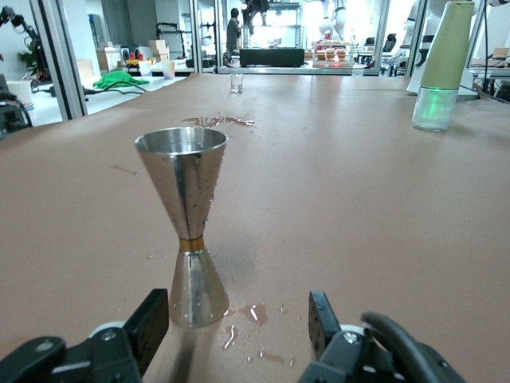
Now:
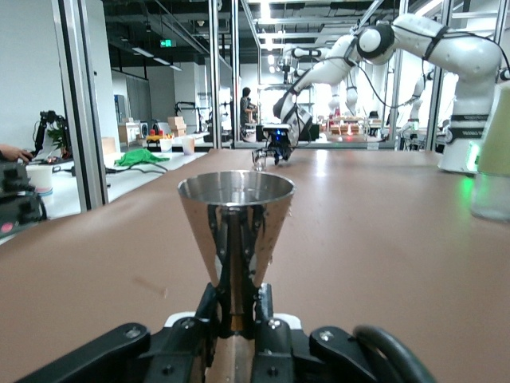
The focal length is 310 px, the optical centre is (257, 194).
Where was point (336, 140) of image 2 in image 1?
[323, 66]
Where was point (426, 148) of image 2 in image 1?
[406, 73]
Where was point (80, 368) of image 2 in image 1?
on the gripper
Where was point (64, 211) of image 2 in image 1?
[47, 121]
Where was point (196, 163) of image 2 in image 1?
[175, 86]
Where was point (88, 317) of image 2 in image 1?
[75, 186]
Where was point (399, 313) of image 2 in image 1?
[314, 183]
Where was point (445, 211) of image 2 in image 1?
[391, 124]
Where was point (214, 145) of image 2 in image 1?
[195, 70]
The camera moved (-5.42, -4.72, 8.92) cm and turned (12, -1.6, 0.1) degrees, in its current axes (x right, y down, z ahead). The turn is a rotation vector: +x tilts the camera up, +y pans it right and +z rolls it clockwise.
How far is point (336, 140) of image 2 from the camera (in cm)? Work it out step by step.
In image 1: (323, 66)
Lens distortion: small
Corrected for the turn = (323, 66) rotated by (-12, 1.6, -0.1) degrees = (328, 136)
Disparity in x = 328 - 336 = -8 px, too small to triangulate
Depth by eye ~ 242.1 cm
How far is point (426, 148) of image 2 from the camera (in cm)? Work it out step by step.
In image 1: (406, 73)
Lens distortion: small
Corrected for the turn = (406, 73) rotated by (-12, 1.6, -0.1) degrees = (408, 142)
Disparity in x = 408 - 426 = -18 px
Pixels from centre = 408 - 257 = 151 px
Depth = (focal length * move right - pixels from centre * move ahead) / disparity = (310 * (-5.42) - 151 * 8.92) / (-18) = (-1680.2 - 1346.92) / (-18) = -3027.12 / (-18) = 168.2 cm
